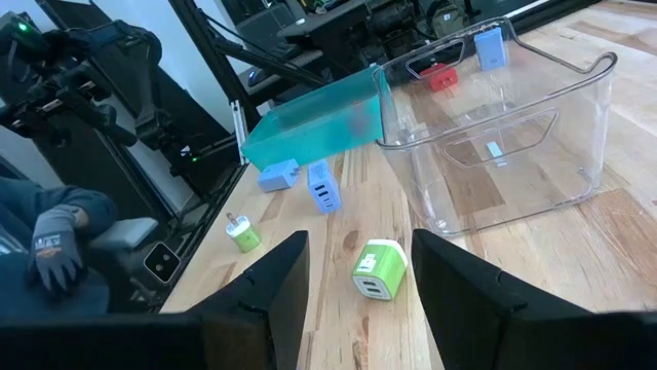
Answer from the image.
1. Find the distance between the green cube near (379, 269) and the camera. Answer in mm. Format: JSON
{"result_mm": 261}
2. What's the straight distance from point (264, 308) over to the green cube near (379, 269)? Answer in mm. Format: JSON
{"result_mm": 212}
3. Find the real distance, not the image one, between point (374, 346) and point (503, 106). Answer in mm. Format: JSON
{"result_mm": 352}
4. Hey, which is nearer the camera, point (503, 106) or point (279, 175)? Format: JSON
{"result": "point (503, 106)"}
5. Report the depth difference of point (473, 59) with respect to point (430, 215). Answer in mm. Format: JSON
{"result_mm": 293}
6. what is distance of point (374, 346) to the camera
Answer in mm. Format: JSON
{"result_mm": 245}
